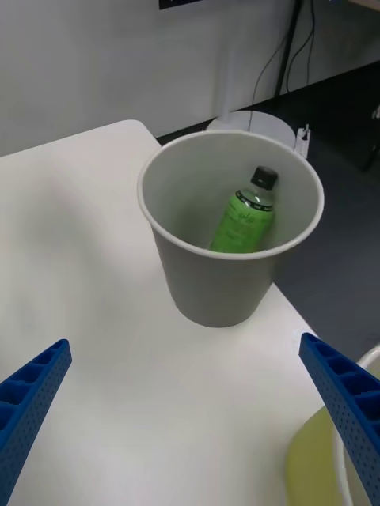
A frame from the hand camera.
Operator: Compared to 4 centimetres, is the black cap wider? (Y/N)
Robot: N
Operator: depth of the gray bin
No need to be exact. Write numbers in words.
Robot: forty-six centimetres
Operator: How far does the gray bin at pixel (184, 195) sit from the black cap at pixel (265, 178)? No need to be exact. Write numbers in words.
Robot: twelve centimetres
Operator: distance camera the bottle
No need to be exact. Write numbers in words.
Robot: forty-one centimetres
